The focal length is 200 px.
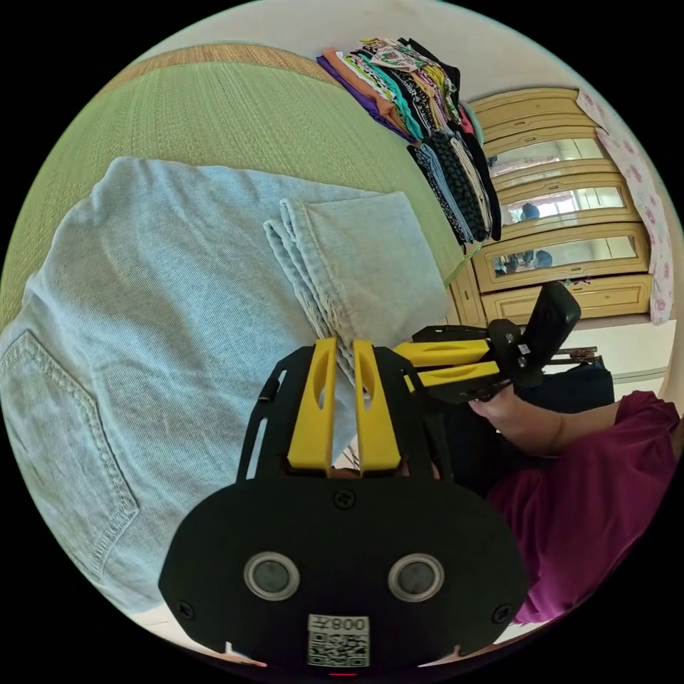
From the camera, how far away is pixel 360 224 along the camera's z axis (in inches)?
11.35

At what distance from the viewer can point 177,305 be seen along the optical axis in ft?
0.46

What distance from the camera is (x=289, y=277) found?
0.21 metres

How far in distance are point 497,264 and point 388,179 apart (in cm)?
183.2

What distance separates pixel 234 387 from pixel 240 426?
0.123ft

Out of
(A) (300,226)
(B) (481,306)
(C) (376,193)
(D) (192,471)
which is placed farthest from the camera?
(B) (481,306)

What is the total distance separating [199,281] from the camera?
15.1 cm

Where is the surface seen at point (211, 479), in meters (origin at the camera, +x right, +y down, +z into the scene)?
(-0.125, 0.122, 0.138)

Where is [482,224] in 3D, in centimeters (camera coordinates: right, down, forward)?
(56.6, -51.5, 61.6)

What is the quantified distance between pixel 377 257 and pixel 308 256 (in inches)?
5.40

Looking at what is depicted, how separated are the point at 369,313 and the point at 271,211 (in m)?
0.19

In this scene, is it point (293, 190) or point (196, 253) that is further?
point (293, 190)

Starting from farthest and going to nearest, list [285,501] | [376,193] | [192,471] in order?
[376,193] → [192,471] → [285,501]

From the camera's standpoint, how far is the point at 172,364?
0.13 meters

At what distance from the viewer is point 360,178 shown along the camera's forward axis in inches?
13.42

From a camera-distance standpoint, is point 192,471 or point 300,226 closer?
point 192,471

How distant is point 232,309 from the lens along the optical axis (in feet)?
0.56

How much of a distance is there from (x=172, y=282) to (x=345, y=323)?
0.645 feet

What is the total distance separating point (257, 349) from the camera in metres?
0.18

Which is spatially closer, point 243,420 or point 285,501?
point 285,501

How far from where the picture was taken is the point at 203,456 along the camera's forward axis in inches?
5.43

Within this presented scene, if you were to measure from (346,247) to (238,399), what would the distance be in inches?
9.36

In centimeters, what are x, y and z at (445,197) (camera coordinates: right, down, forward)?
(42.0, -63.5, 63.1)
